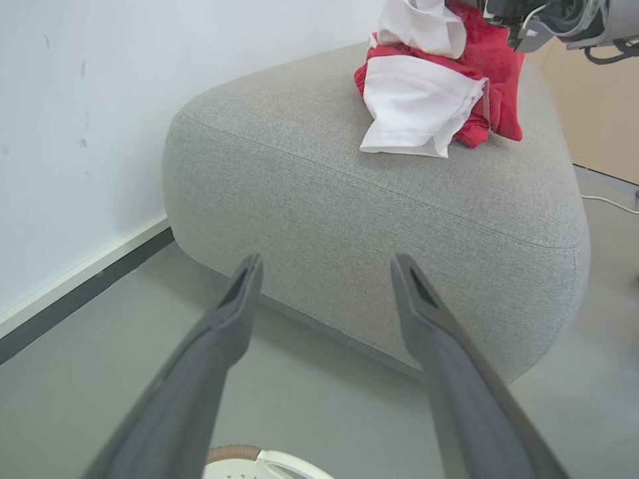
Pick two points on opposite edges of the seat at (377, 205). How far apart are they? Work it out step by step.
Real size ≈ 50.9 cm
Endpoints: (162, 177), (588, 234)
Size in pixels = sqrt((588 - 162)^2 + (234 - 177)^2) = 430 px
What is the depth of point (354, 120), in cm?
38.1
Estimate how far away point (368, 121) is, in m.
0.382
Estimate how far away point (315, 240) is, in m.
0.369
